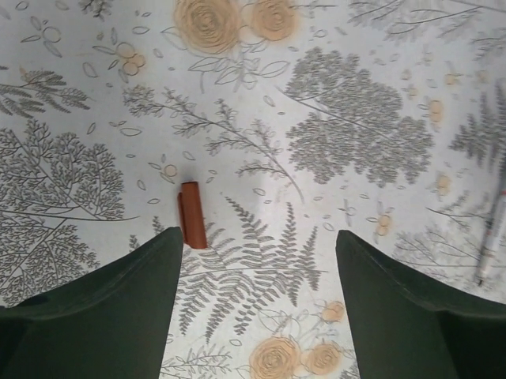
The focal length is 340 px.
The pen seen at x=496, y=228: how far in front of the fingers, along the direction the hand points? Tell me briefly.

Estimated 8.2 centimeters.

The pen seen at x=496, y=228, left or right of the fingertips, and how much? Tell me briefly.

20.0 centimeters to the right, roughly.

